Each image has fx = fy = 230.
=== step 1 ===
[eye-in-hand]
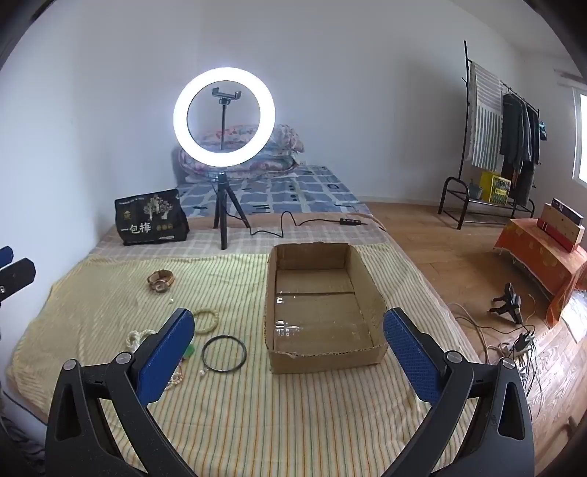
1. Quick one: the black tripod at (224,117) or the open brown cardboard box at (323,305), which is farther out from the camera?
The black tripod.
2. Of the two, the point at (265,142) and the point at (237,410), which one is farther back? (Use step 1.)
The point at (265,142).
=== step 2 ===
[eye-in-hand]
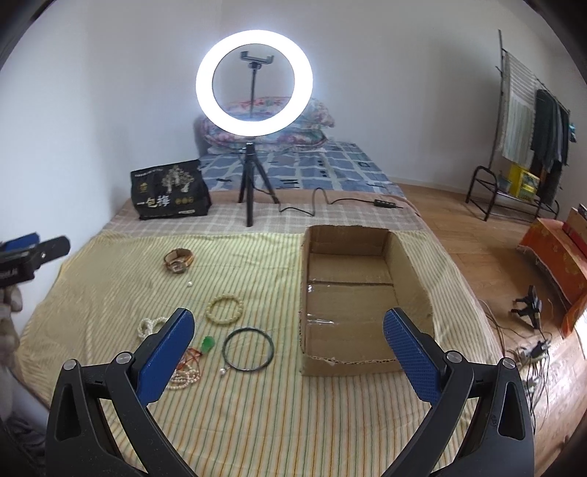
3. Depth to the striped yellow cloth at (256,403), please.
22.0 centimetres.
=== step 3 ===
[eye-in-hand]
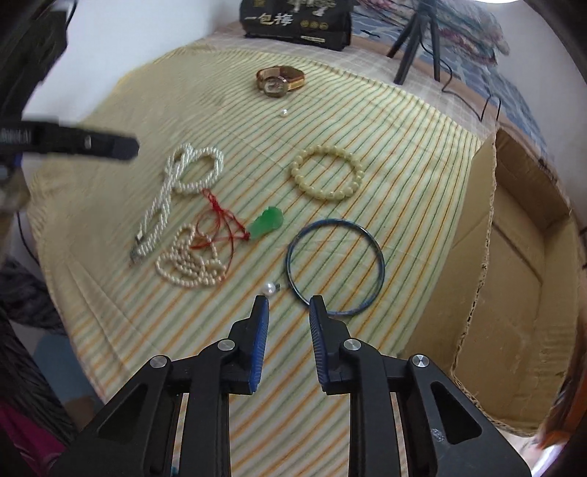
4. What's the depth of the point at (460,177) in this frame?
19.4 centimetres.
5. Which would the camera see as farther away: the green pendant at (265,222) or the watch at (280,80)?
The watch.
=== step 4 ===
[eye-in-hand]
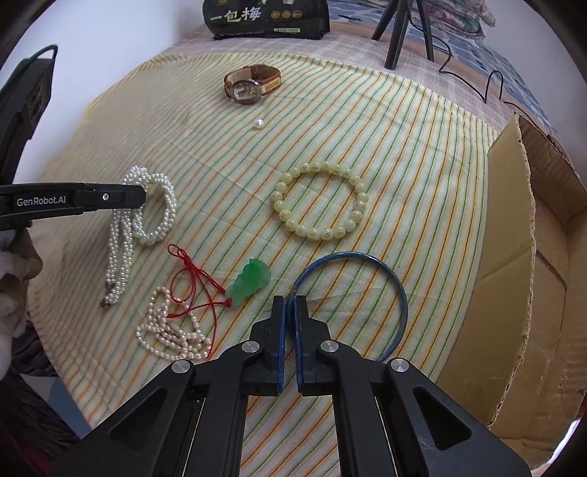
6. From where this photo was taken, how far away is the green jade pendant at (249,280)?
12.9 centimetres.
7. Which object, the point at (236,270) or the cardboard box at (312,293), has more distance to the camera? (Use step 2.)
The point at (236,270).
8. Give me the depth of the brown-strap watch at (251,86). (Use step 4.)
17.7 centimetres.
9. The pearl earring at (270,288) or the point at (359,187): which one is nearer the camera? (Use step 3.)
The pearl earring at (270,288).
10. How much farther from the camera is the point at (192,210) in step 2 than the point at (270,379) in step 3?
43.7 centimetres.
